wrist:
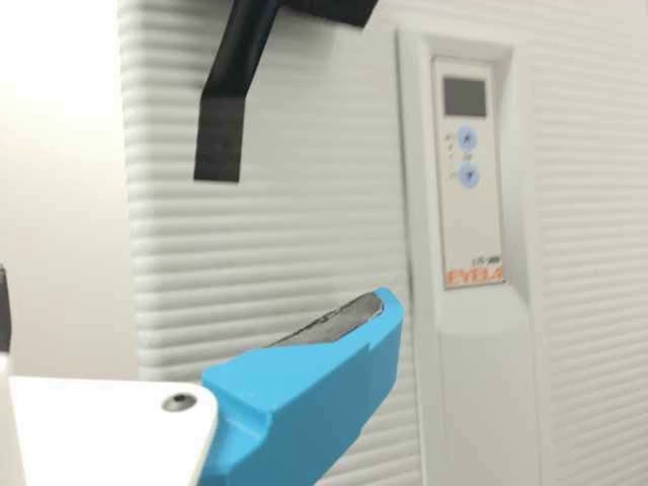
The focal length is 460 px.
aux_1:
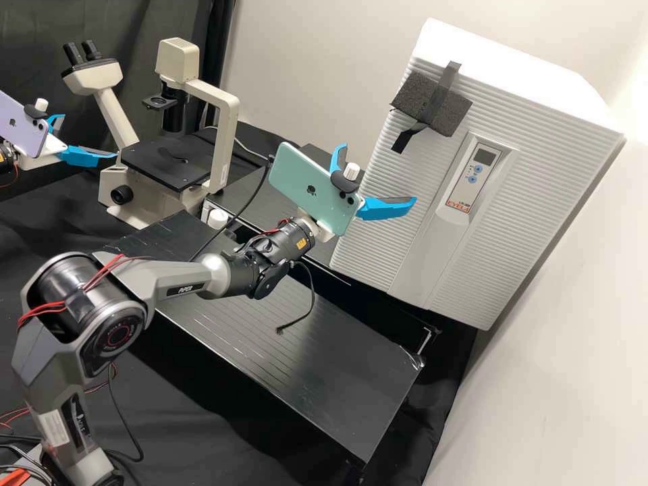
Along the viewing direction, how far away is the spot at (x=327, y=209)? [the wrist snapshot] Roughly 152 millimeters.
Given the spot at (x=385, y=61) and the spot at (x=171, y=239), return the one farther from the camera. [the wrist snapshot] Probably the spot at (x=385, y=61).
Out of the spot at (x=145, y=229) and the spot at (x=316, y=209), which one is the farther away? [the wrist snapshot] the spot at (x=316, y=209)
